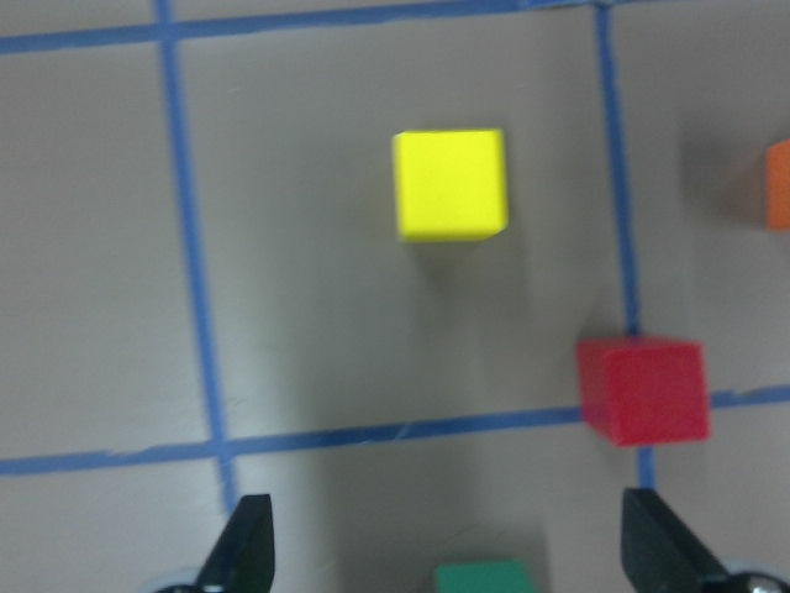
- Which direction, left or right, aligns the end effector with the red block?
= right
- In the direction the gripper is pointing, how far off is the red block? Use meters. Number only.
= 0.122
